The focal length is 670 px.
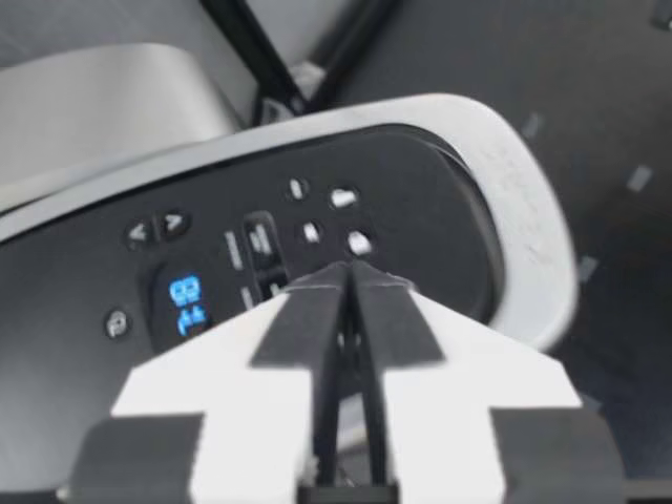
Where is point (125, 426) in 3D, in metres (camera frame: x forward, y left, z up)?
(0.059, 0.020, -0.016)

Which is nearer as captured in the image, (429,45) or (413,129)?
(413,129)

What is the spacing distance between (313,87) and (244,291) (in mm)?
331

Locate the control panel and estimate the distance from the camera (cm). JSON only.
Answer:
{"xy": [264, 253], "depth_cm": 20.0}

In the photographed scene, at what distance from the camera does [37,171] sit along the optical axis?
0.22 metres

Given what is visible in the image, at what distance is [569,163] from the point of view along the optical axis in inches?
19.03

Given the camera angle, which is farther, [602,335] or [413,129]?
[602,335]

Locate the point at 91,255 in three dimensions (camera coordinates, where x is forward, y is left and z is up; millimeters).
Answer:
(205, 81, -2)

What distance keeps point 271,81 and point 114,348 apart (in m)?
0.30

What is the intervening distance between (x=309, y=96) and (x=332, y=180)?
30.9 centimetres

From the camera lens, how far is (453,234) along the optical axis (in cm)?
19.7

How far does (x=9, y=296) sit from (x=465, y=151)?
0.486 feet

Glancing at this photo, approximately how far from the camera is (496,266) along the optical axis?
0.649 feet

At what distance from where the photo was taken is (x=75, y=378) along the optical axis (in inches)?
7.82

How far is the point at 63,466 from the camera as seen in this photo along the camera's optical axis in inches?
7.64

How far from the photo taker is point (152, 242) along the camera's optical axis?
204 millimetres

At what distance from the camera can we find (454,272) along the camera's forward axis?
194 millimetres
